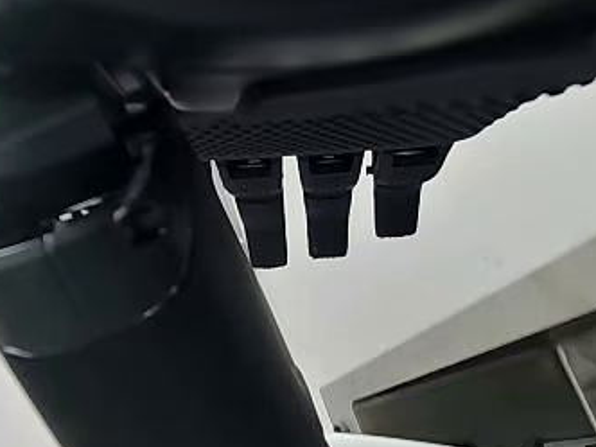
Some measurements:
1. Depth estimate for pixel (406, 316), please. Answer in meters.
The camera is 0.325 m from pixel (406, 316).
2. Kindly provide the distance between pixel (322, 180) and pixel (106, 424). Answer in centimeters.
It comes to 10.0 cm.
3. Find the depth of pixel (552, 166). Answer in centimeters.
Somewhere near 20.6 cm.
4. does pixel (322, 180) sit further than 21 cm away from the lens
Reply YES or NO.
NO
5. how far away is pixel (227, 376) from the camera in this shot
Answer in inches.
About 2.5 in from the camera.
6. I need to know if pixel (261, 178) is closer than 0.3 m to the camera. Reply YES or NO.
YES
